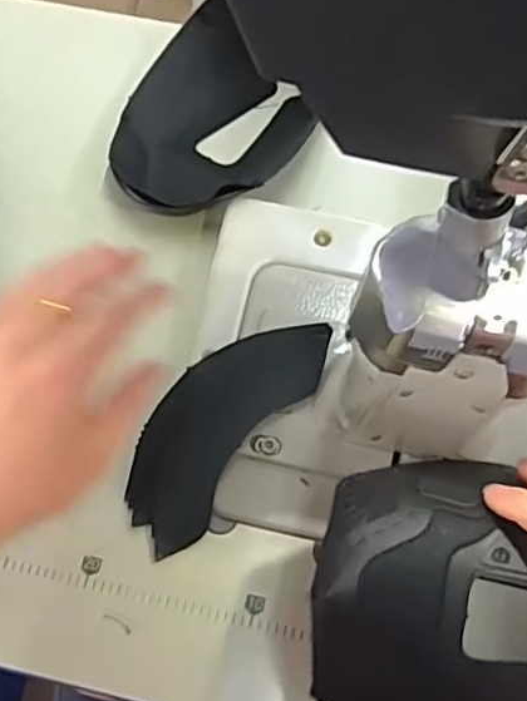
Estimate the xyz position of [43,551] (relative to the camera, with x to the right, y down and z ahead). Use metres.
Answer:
(-0.131, 0.119, 0.401)

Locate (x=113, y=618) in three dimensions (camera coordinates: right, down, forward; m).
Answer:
(-0.086, 0.154, 0.386)

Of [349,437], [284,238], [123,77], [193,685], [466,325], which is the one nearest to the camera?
[466,325]

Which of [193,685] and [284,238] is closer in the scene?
[193,685]

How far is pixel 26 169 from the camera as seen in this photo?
54.2 cm

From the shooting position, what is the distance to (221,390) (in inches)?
17.30

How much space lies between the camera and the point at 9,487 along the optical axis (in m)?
0.291

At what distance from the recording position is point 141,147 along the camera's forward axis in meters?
0.559

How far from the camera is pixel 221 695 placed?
0.374m

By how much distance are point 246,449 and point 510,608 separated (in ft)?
0.582

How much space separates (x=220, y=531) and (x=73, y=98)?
37.4cm

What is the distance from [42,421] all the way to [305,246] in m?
0.262

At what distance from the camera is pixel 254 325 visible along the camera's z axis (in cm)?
47.4

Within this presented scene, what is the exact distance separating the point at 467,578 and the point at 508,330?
4.39 inches

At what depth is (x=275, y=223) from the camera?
1.660 ft

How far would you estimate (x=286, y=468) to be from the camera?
0.430m

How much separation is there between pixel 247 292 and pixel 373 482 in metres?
0.187

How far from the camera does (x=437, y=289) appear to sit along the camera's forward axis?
28.6 centimetres

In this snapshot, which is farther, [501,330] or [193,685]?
[193,685]

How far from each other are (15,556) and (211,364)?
6.56 inches

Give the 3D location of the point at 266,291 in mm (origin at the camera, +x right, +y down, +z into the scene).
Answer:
(1, -38, 482)

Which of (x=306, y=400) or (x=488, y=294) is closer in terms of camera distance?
(x=488, y=294)

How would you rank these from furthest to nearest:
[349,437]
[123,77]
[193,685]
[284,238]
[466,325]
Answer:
[123,77]
[284,238]
[349,437]
[193,685]
[466,325]
